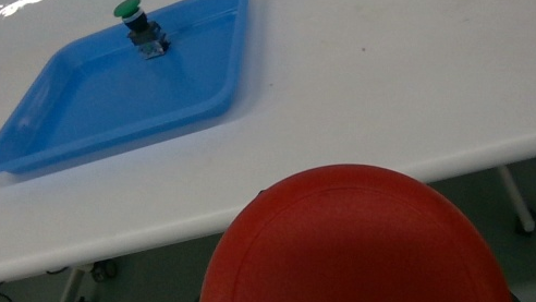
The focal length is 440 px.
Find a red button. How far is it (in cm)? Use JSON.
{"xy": [357, 268], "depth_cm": 6.6}
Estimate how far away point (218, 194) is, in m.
0.373
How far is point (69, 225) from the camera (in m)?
0.416
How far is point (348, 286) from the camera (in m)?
0.066
